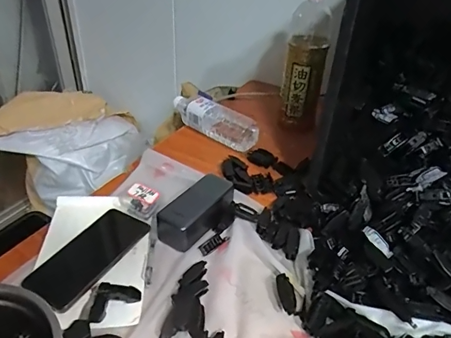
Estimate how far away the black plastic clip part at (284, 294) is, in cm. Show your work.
Opposite edges: (282, 273), (290, 314)
True span ~ 5.4 cm
Apparent span = sqrt((290 - 282)**2 + (314 - 273)**2) = 42 px
Focal length ~ 390 px
Depth = focal length * true span / apparent span = 390 * 5.4 / 42 = 50.1 cm
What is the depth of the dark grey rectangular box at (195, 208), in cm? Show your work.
Opposite edges: (161, 241), (231, 182)
True span ~ 13.9 cm
Apparent span = sqrt((231 - 161)**2 + (241 - 182)**2) = 92 px
Depth = focal length * true span / apparent span = 390 * 13.9 / 92 = 58.9 cm
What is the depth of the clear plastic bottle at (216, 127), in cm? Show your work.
Opposite edges: (173, 100), (257, 142)
True span ~ 19.4 cm
Apparent span = sqrt((257 - 173)**2 + (142 - 100)**2) = 94 px
Depth = focal length * true span / apparent span = 390 * 19.4 / 94 = 80.5 cm
